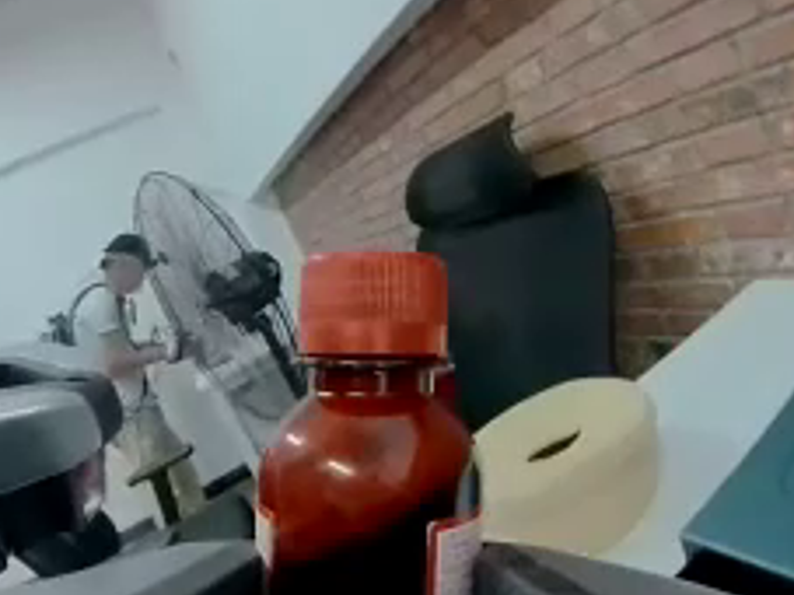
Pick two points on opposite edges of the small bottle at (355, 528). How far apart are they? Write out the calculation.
Real span ≈ 3.9 cm
Endpoints: (260, 533), (473, 523)
Span in the image = √((473 - 260)² + (533 - 523)²) = 213 px
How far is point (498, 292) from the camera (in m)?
1.117
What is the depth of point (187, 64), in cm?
276.9
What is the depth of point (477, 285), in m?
1.172
